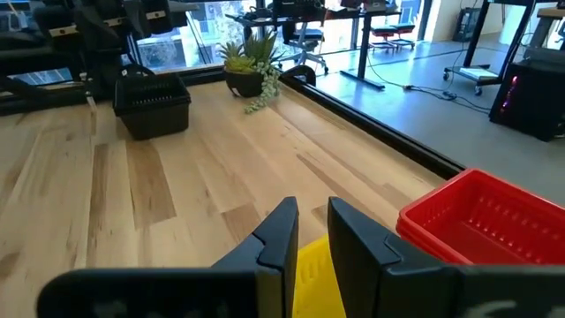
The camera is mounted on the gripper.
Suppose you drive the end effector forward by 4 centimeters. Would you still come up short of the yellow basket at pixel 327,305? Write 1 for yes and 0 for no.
1
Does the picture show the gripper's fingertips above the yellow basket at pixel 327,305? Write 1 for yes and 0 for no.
1.
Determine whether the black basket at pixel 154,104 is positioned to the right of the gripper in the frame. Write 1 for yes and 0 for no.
0
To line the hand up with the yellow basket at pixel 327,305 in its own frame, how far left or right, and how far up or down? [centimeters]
Right: 2.0 centimeters / down: 12.8 centimeters.
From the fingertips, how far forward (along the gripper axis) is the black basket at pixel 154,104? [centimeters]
34.2 centimeters.
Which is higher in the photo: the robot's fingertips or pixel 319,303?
The robot's fingertips.
